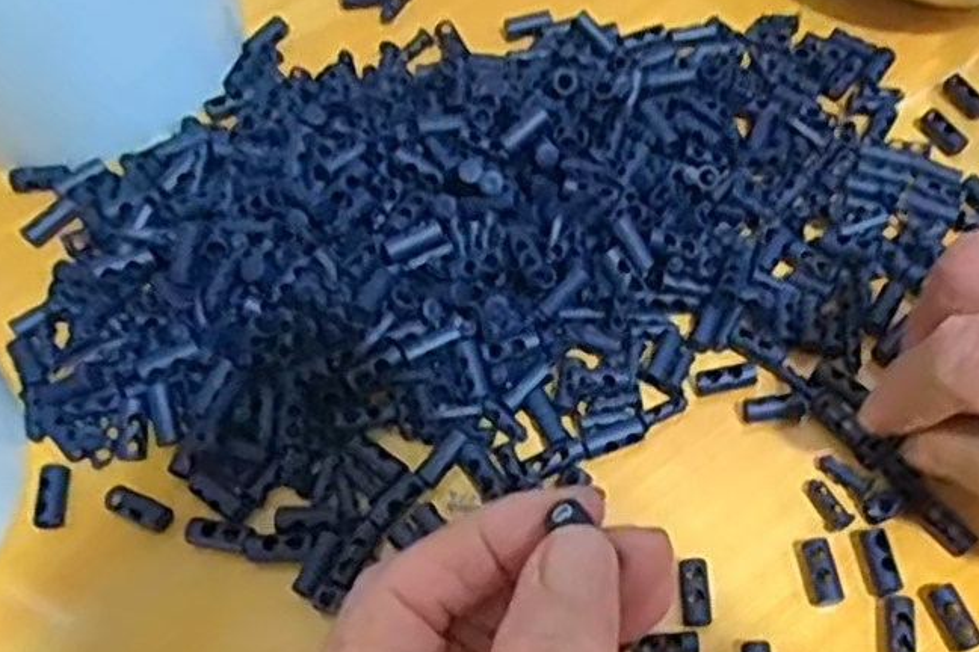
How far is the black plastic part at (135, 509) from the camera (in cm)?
28.6
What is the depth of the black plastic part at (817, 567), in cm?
28.0
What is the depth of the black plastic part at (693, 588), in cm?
27.8
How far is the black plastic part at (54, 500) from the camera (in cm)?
28.6
